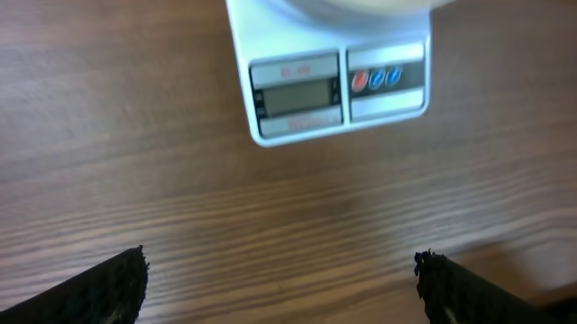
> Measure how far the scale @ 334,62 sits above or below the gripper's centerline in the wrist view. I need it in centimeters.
4.4 cm up
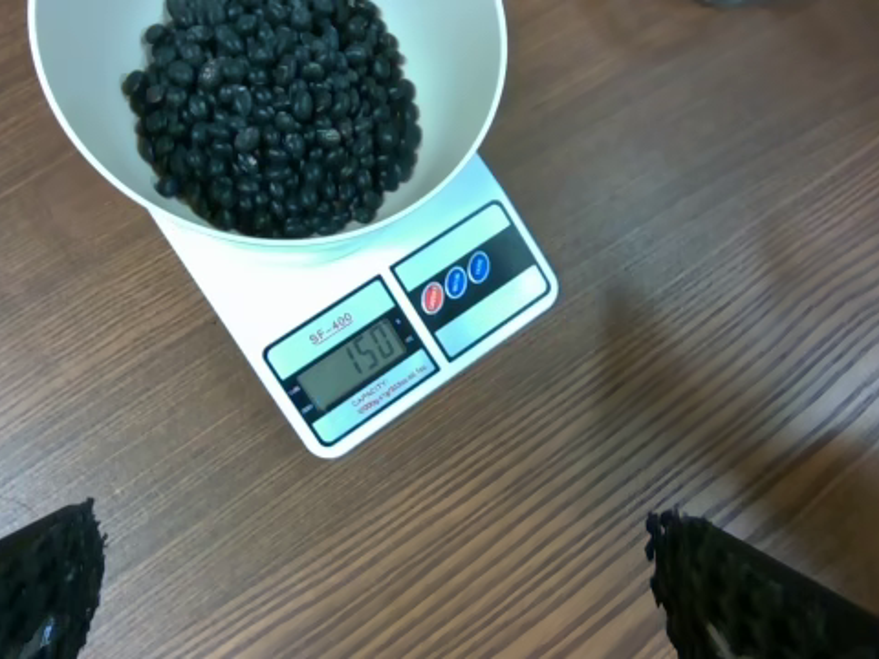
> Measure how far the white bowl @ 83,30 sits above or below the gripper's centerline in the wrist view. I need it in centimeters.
7.6 cm up
